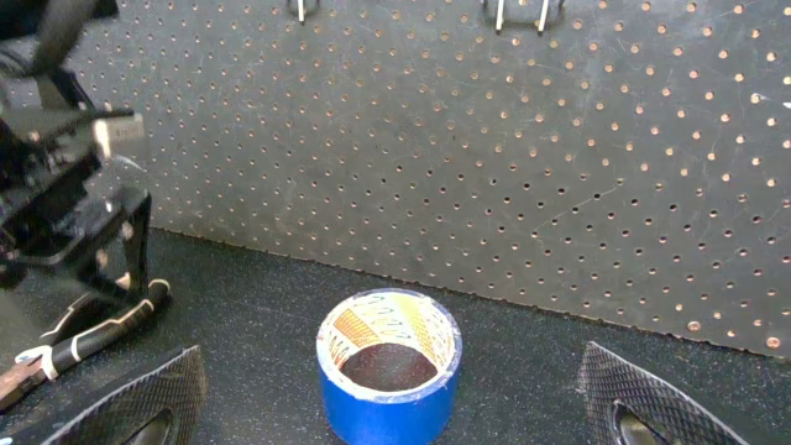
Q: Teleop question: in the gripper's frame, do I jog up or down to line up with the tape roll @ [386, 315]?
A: It's down in the gripper's frame.
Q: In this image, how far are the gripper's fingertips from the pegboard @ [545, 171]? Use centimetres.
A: My estimate: 25.3 cm.
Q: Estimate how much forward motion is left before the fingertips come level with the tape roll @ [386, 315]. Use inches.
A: 5.4 in forward.
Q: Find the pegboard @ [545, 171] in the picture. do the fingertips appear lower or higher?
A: In the picture, the fingertips appear lower than the pegboard @ [545, 171].
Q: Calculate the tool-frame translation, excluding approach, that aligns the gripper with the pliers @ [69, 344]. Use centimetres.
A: To center the pliers @ [69, 344] on the tool axis, the gripper moves 22.7 cm left and 13.0 cm down.
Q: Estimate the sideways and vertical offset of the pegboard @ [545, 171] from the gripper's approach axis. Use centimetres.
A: The gripper should go 11.3 cm right and 3.6 cm down.
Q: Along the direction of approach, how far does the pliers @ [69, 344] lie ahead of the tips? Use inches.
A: 5.1 in along the approach axis.
